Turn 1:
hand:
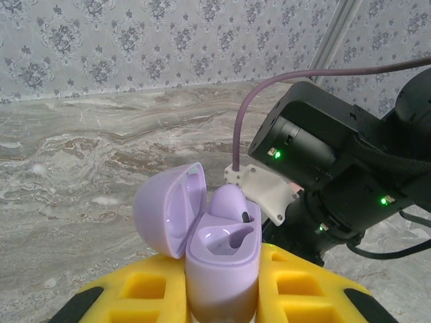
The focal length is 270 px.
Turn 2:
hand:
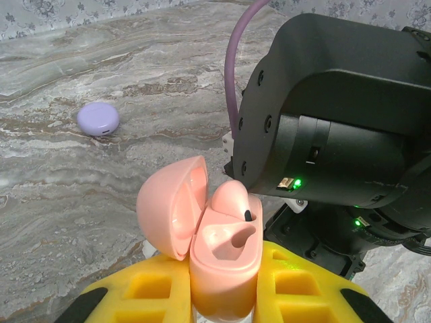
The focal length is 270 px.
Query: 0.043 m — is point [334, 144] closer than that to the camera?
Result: no
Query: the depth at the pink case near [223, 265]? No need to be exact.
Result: approximately 0.07 m
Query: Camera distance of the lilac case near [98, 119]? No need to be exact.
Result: approximately 0.32 m
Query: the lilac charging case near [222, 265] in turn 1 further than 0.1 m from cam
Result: no
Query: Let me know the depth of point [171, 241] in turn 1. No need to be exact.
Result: approximately 0.07 m
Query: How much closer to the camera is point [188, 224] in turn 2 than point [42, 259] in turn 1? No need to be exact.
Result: 0.21 m
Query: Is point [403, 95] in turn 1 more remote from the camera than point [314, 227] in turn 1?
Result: no
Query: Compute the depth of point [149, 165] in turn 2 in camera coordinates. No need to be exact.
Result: approximately 0.32 m
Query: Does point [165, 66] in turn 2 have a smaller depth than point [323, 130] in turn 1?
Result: no
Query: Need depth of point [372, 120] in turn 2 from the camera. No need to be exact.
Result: approximately 0.09 m
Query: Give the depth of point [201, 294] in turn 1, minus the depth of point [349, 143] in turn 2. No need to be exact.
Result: -0.02 m
